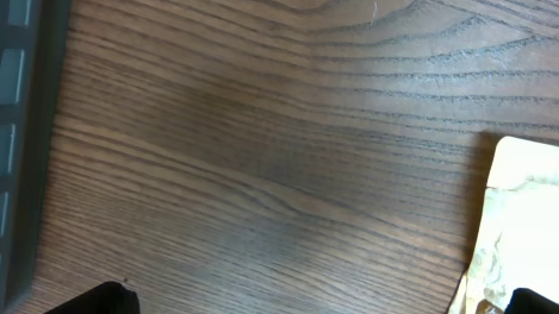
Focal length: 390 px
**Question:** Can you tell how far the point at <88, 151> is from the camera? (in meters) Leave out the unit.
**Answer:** 0.251

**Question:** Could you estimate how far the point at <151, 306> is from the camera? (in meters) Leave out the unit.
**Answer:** 0.268

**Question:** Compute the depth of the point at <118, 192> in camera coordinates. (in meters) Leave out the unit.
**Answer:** 0.253

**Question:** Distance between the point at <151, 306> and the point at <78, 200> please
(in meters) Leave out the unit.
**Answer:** 0.085

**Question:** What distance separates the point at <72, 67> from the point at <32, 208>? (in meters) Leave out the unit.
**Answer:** 0.092

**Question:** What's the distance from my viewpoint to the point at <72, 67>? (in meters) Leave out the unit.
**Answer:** 0.241

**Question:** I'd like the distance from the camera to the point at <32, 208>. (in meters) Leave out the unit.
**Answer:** 0.255

